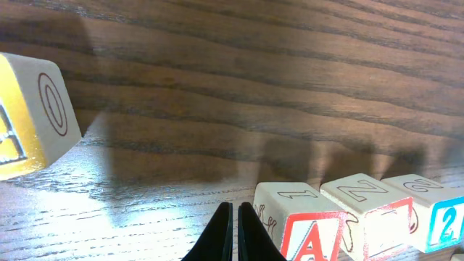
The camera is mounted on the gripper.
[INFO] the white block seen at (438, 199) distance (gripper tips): 0.11 meters
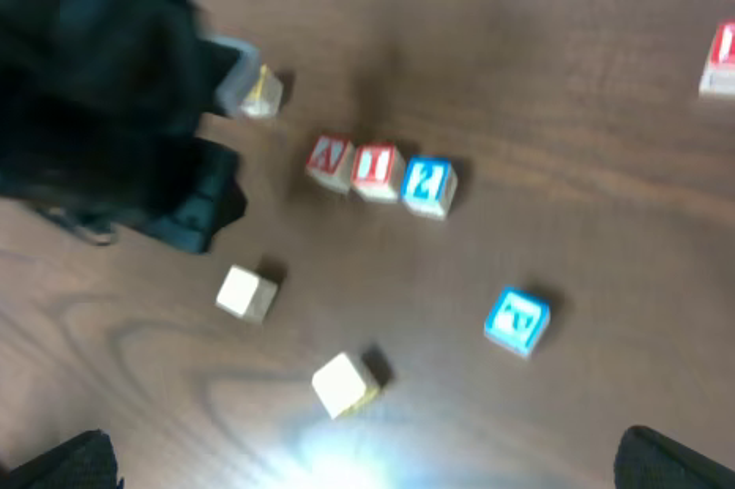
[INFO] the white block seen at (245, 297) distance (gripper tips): 0.31 meters
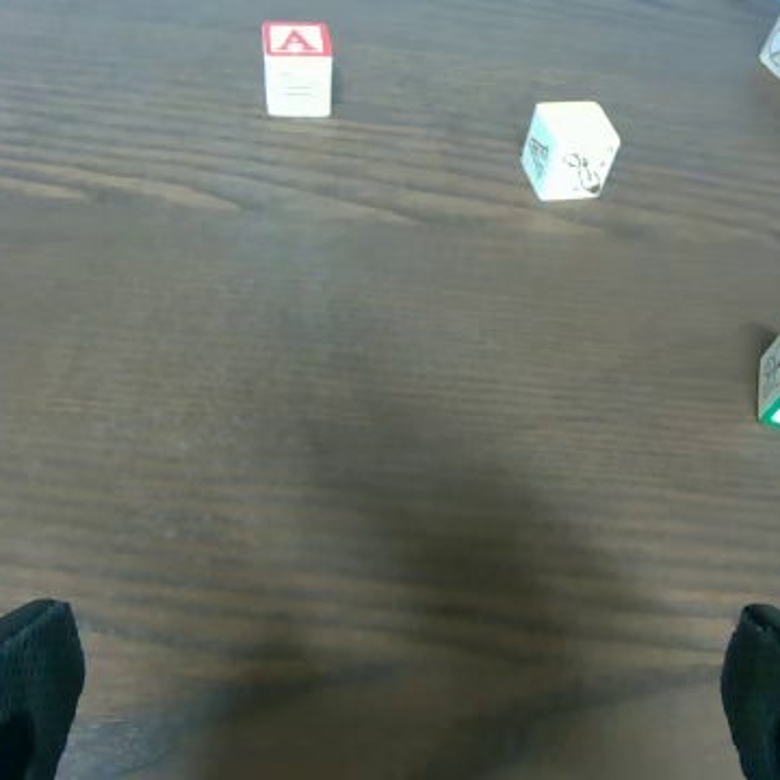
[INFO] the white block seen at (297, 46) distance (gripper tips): 0.29 meters
